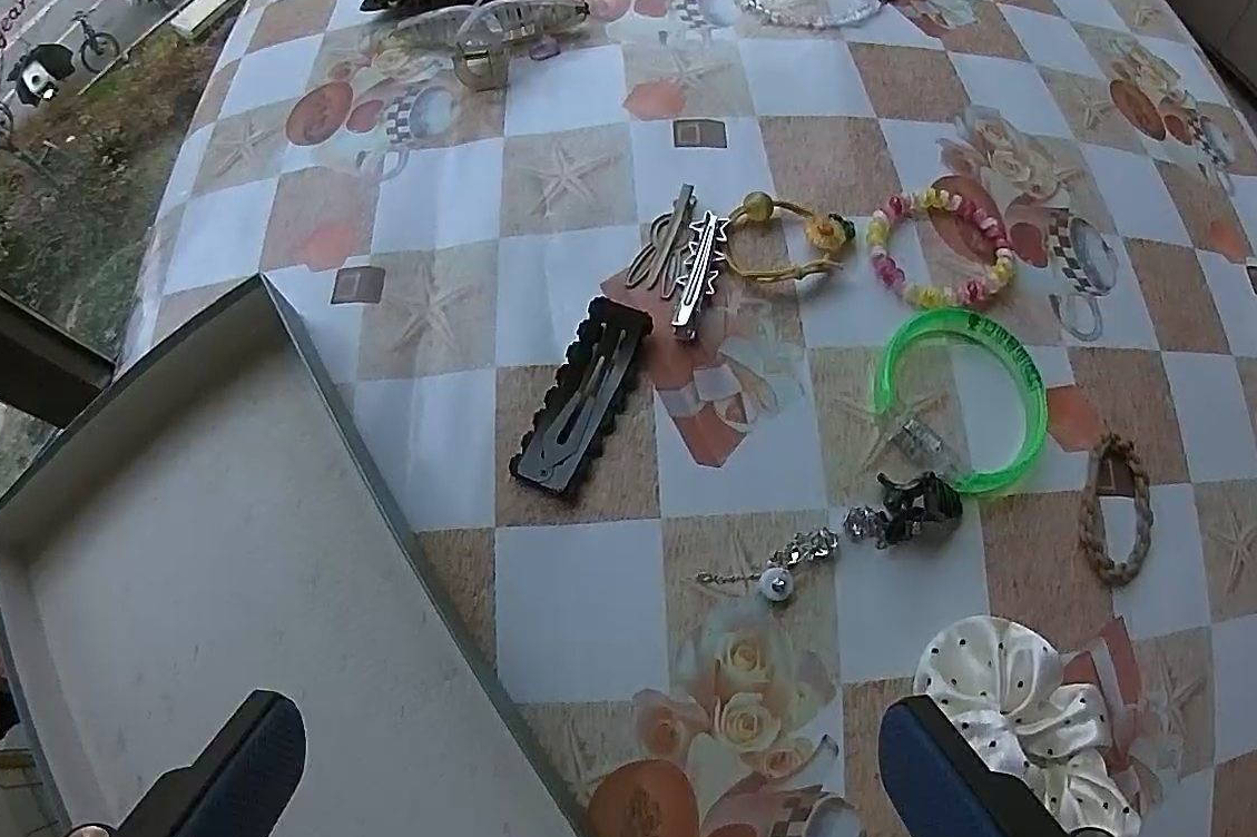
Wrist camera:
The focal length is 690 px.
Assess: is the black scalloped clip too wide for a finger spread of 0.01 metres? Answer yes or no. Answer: yes
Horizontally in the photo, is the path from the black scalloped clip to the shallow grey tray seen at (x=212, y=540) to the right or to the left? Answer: left
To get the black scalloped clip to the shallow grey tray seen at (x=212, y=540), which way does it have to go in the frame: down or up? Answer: down
